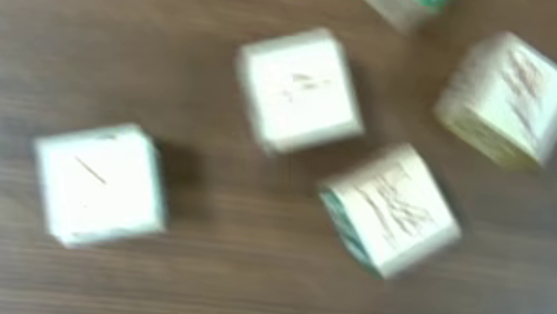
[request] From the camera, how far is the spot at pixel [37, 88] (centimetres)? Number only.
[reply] 21.4
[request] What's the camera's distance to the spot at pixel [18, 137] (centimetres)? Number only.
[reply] 21.3
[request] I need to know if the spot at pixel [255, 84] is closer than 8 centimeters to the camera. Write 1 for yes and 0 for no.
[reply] 0
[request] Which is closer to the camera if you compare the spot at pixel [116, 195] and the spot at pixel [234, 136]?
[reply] spot at pixel [116, 195]
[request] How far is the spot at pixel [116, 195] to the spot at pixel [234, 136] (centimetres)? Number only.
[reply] 5.2
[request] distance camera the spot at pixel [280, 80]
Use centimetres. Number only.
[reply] 19.5
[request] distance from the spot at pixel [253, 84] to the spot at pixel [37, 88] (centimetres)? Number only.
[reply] 7.8
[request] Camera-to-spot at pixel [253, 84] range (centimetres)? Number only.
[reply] 19.5
